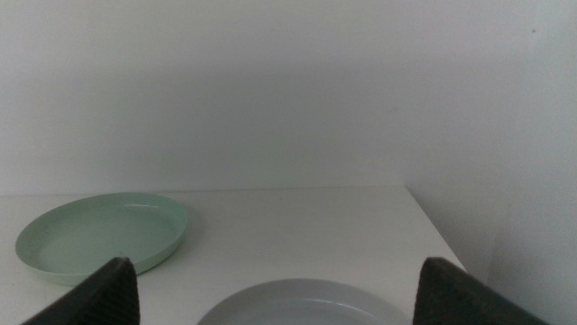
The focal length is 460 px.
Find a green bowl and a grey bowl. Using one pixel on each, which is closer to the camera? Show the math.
Green bowl: pixel (102, 236), depth ~ 53.0 cm
Grey bowl: pixel (298, 317), depth ~ 39.6 cm
Depths: 39.6 < 53.0
Answer: grey bowl
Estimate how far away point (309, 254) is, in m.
0.50
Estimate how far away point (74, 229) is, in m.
0.55
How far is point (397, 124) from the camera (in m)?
0.63
